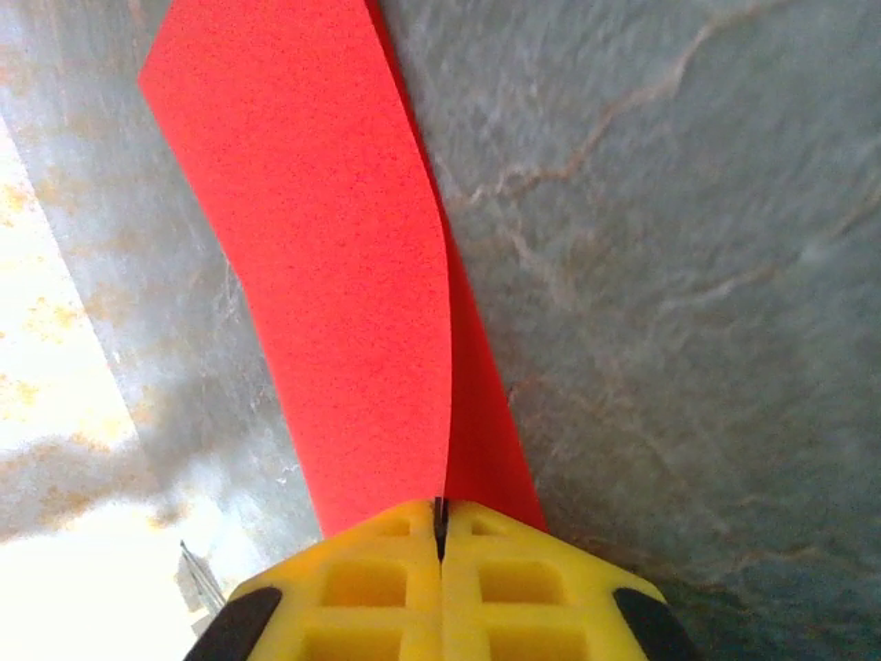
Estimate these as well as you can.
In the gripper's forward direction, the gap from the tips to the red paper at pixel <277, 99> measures 4.3 centimeters.
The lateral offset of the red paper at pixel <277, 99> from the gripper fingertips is 3.3 centimeters left.
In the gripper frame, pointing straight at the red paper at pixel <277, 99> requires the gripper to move up.
